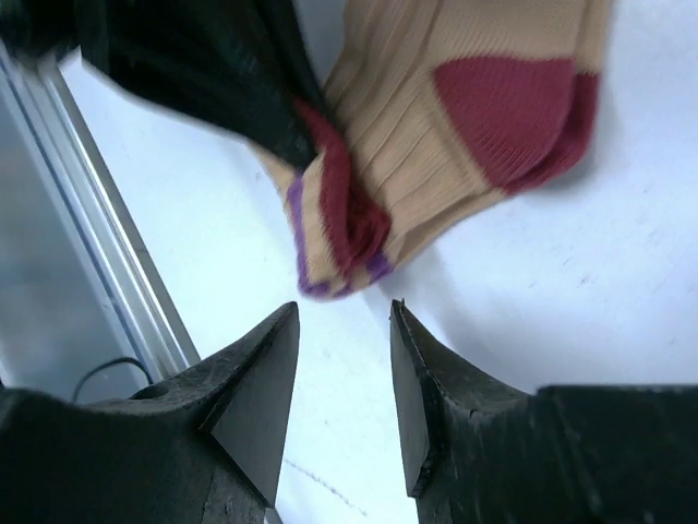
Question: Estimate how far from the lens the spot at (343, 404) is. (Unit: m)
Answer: 0.227m.

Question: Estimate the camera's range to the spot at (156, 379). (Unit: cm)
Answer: 34.2cm.

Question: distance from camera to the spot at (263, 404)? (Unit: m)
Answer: 0.097m.

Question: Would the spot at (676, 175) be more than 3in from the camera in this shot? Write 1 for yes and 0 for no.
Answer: 1

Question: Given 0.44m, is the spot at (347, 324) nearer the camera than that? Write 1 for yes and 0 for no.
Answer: 1

